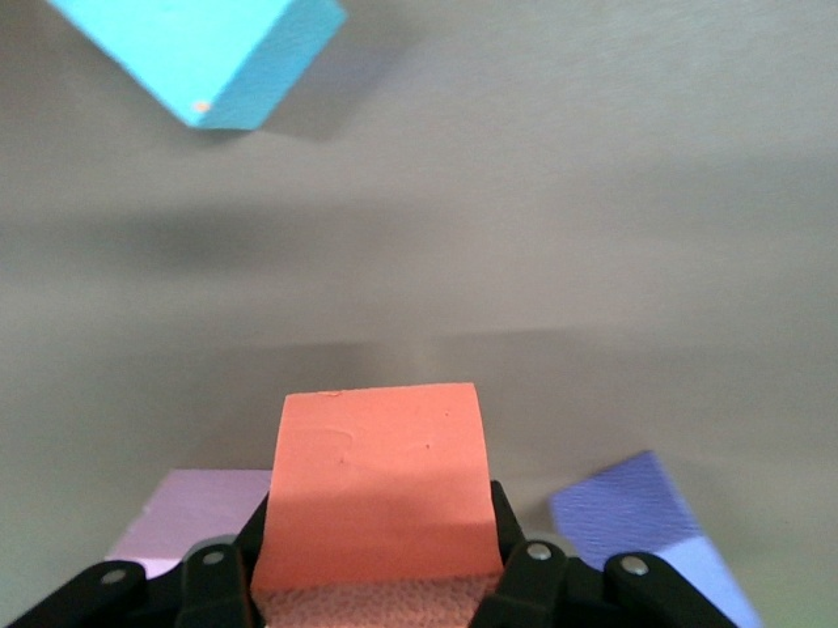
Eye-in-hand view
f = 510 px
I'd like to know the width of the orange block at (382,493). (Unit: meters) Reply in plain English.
In reality, the orange block at (382,493) is 0.057 m wide.

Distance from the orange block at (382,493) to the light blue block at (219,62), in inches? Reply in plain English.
The orange block at (382,493) lies at a distance from the light blue block at (219,62) of about 5.3 in.

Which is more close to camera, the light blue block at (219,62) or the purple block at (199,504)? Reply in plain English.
Looking at the light blue block at (219,62) and the purple block at (199,504), the camera sits closer to the light blue block.

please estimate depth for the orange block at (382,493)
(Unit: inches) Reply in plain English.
Seen from the camera, the orange block at (382,493) lies at a depth of 5.1 in.

